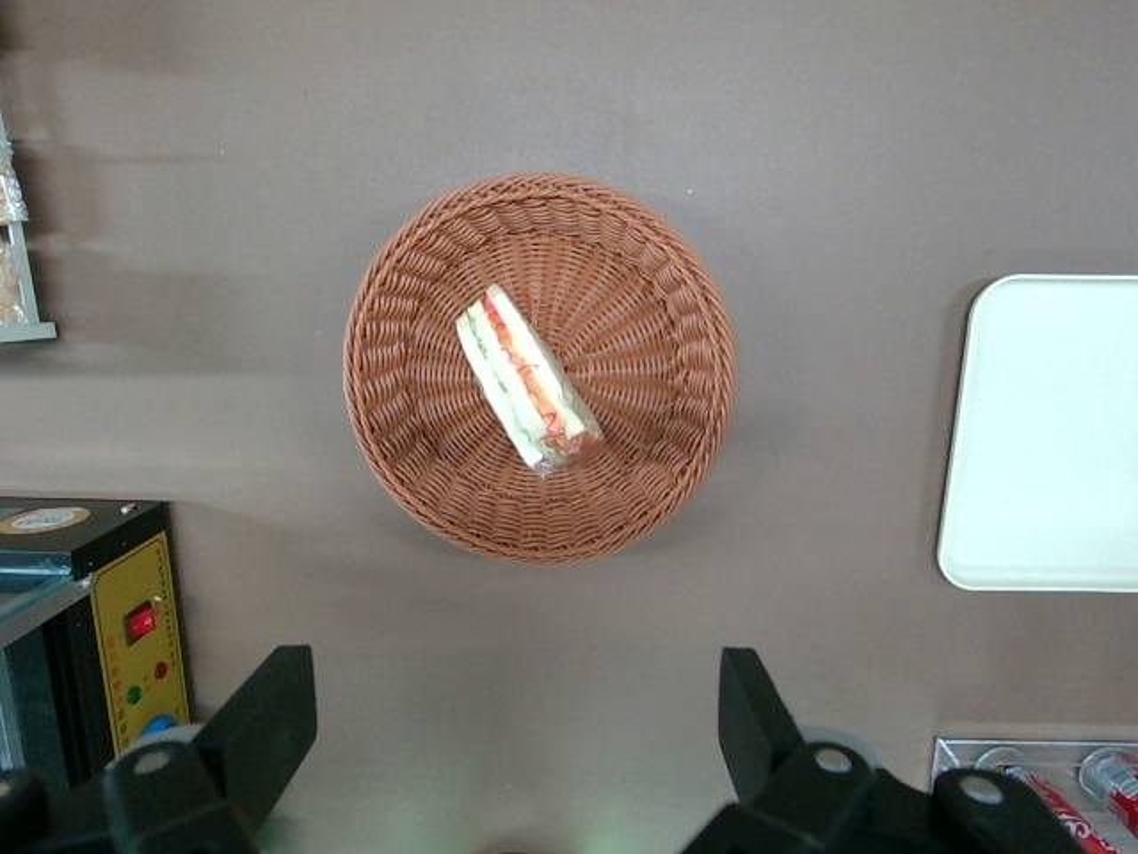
farther from camera (the round reddish-brown basket vs the sandwich) ... round reddish-brown basket
width of the round reddish-brown basket in scene (centimetres) ... 29.2
